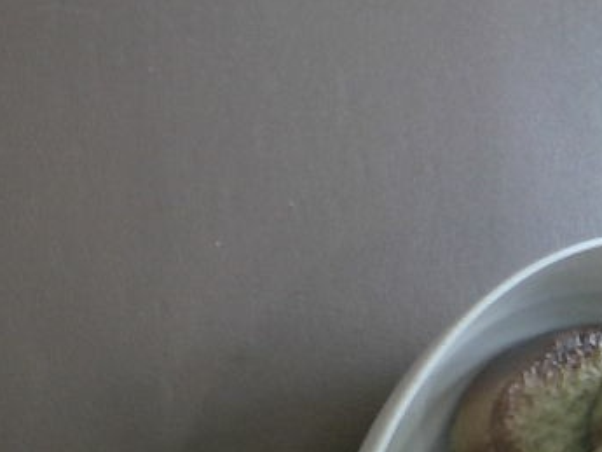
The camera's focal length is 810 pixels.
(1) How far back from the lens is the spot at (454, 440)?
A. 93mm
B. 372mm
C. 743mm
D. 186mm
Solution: D
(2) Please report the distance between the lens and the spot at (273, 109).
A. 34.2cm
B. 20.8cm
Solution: B
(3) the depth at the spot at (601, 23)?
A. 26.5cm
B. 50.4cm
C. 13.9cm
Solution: A
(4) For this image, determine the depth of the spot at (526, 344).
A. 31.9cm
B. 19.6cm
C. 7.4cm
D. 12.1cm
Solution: B
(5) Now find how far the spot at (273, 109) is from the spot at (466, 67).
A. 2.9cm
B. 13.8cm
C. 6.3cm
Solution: C
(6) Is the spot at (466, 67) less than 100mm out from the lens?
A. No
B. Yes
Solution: A
